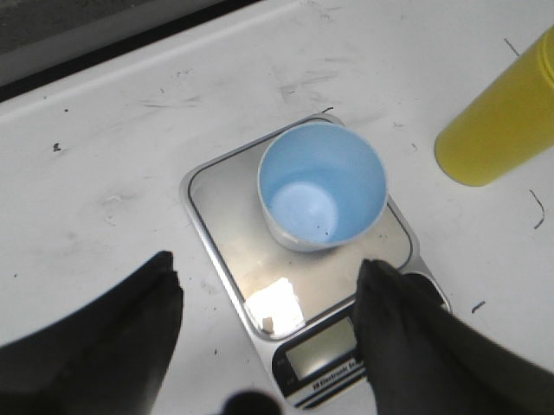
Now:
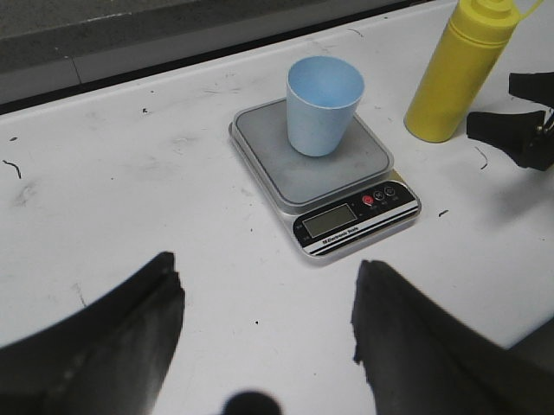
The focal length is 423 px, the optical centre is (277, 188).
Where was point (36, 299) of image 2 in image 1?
out of view
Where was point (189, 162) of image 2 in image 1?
[125, 238]
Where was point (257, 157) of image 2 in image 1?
[220, 255]
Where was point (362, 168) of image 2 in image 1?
hidden
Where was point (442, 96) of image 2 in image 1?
[500, 146]
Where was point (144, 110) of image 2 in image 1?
[55, 146]
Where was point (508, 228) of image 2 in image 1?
out of view
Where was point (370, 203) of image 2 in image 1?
hidden
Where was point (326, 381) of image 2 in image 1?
out of view
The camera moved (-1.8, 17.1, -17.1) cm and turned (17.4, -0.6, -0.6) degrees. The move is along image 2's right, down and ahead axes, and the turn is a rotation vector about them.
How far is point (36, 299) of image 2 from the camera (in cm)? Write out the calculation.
In image 1: out of view, so can't triangulate
Depth ≈ 38.0 cm
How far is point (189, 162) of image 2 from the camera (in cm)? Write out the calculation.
In image 1: (125, 238)
Lens distortion: small
Corrected for the turn = (125, 238) rotated by (-17.4, 0.6, 0.6) degrees = (116, 375)
Parallax in y = 375 − 162 = 213 px
Pixels from centre = 375 − 188 = 187 px
Depth = (focal length × move down − pixels from centre × move ahead) ÷ parallax = (423 × 17.1 − 187 × (-17.1)) ÷ 213 = (7233.3 − (-3197.7)) ÷ 213 = 10431 ÷ 213 = 49.0 cm
